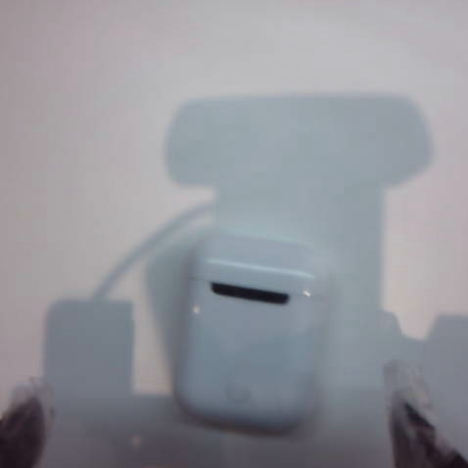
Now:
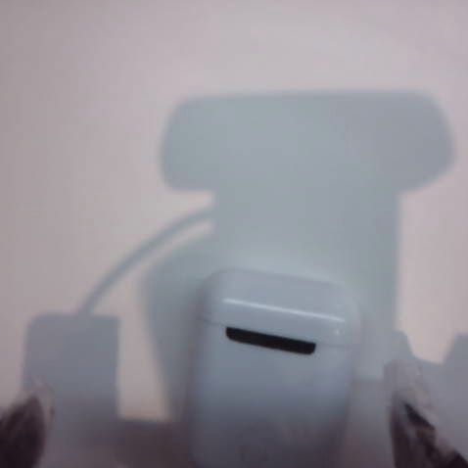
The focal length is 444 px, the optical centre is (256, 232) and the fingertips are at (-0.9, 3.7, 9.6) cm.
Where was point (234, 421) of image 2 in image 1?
[220, 364]
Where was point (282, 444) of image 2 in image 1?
[262, 384]
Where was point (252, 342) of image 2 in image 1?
[234, 295]
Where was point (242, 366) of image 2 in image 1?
[225, 316]
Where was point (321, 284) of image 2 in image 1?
[294, 245]
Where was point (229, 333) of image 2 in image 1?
[214, 288]
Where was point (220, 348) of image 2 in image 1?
[206, 301]
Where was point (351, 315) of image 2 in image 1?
[320, 272]
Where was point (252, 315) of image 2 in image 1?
[233, 272]
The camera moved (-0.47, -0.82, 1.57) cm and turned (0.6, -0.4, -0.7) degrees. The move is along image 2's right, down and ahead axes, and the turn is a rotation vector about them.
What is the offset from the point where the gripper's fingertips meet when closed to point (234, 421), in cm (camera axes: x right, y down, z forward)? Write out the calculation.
Same point in image 1: (220, 364)
Lens distortion: small
With the camera's turn undone = (220, 364) rotated by (-0.6, 0.4, 0.7) degrees = (221, 369)
Disparity in y = 369 - 421 = -52 px
Pixels from centre = 369 - 232 = 137 px
Depth = (focal length * move down - pixels from centre * move ahead) / disparity = (444 * (-0.82) - 137 * 1.57) / (-52) = (-364.08 - 215.09) / (-52) = -579.17 / (-52) = 11.1 cm
Right of the camera = (x - centre x) * depth / focal length = (234 - 256) * 11.1 / 444 = -0.5 cm
Down from the camera = (y - centre y) * depth / focal length = (421 - 232) * 11.1 / 444 = 4.7 cm
Offset = (right, down, depth) - fingertips = (-0.5, 4.7, 11.1) - (-0.9, 3.7, 9.6) = (0.4, 1.0, 1.5) cm
If I closed now, would that point be between the fingertips? maybe
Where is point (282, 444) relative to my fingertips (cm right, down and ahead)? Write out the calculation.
Same point in image 1: (262, 384)
Lens distortion: small
With the camera's turn undone = (262, 384) rotated by (-0.6, 0.4, 0.7) degrees = (263, 389)
Disparity in y = 389 - 444 = -55 px
Pixels from centre = 389 - 232 = 157 px
Depth = (focal length * move down - pixels from centre * move ahead) / disparity = (444 * (-0.82) - 157 * 1.57) / (-55) = (-364.08 - 246.49) / (-55) = -610.57 / (-55) = 11.1 cm
Right of the camera = (x - centre x) * depth / focal length = (282 - 256) * 11.1 / 444 = 0.6 cm
Down from the camera = (y - centre y) * depth / focal length = (444 - 232) * 11.1 / 444 = 5.3 cm
Offset = (right, down, depth) - fingertips = (0.6, 5.3, 11.1) - (-0.9, 3.7, 9.6) = (1.5, 1.6, 1.5) cm
If I closed now, would that point be between the fingertips? no
